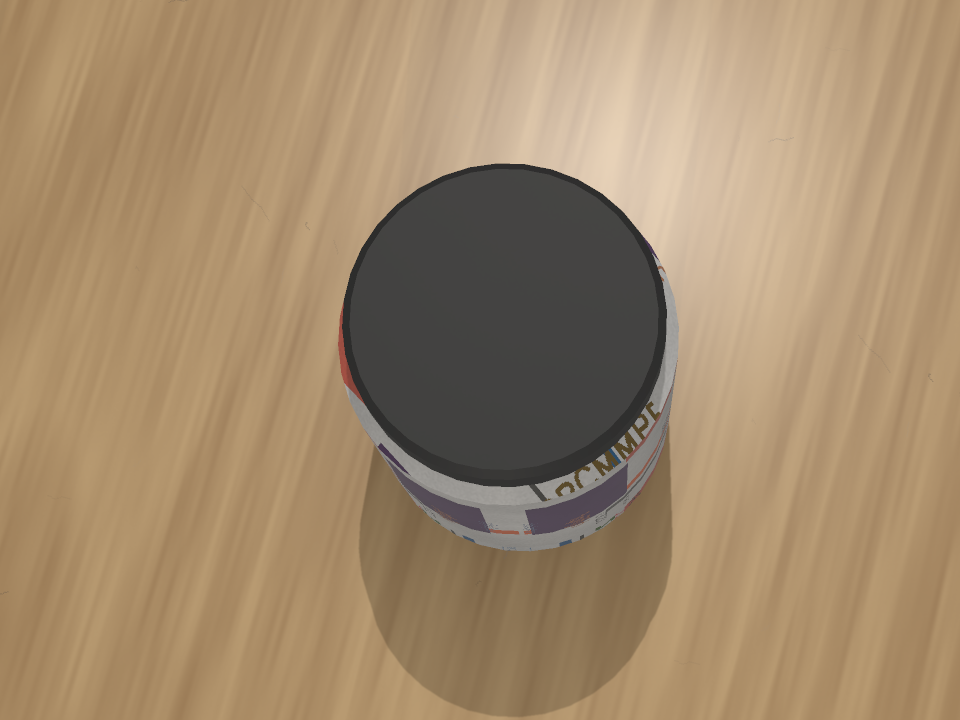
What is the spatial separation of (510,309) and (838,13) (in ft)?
0.623

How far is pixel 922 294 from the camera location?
0.593m

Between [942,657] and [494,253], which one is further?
[942,657]

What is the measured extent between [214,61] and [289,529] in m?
0.145

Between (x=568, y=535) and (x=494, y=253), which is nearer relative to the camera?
(x=494, y=253)

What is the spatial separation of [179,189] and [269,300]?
0.044 meters

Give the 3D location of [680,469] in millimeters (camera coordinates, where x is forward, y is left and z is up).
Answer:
(587, -57, -31)

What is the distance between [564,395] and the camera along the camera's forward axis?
0.474 m

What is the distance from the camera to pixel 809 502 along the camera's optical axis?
0.582m

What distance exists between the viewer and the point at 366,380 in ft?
1.568

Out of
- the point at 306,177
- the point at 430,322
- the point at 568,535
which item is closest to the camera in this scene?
the point at 430,322

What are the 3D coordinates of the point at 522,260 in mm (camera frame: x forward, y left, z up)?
(482, -10, 23)

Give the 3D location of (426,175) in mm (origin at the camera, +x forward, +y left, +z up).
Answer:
(610, 16, 55)

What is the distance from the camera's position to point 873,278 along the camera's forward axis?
59.5 cm

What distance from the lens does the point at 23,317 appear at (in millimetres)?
609

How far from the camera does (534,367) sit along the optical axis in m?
0.476

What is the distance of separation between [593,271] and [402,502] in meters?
0.135

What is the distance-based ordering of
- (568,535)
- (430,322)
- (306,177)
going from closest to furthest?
(430,322) → (568,535) → (306,177)

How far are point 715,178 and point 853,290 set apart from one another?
0.052 metres

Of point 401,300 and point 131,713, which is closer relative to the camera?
point 401,300

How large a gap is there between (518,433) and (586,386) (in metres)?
0.019

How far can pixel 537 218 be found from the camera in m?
0.484

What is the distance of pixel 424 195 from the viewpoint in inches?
19.16
